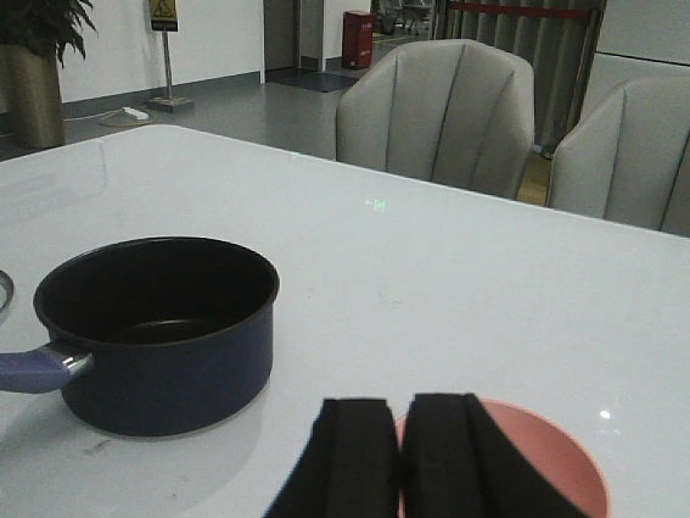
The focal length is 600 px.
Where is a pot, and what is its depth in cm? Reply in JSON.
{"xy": [158, 323], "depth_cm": 54.7}
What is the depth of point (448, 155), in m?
1.46
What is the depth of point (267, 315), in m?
0.45
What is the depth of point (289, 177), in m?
0.96
